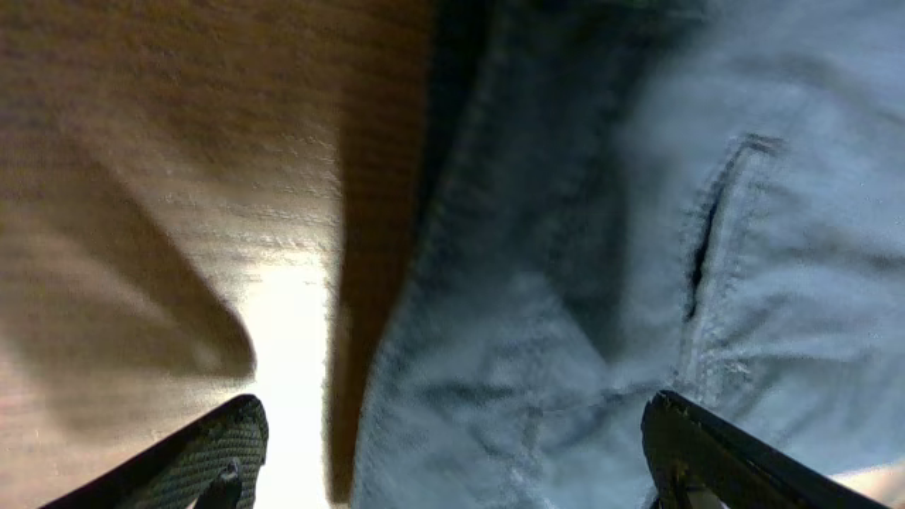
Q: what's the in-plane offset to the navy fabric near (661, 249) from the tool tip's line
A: right: 0.058 m and up: 0.017 m
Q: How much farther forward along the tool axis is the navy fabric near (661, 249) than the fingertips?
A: 0.046 m
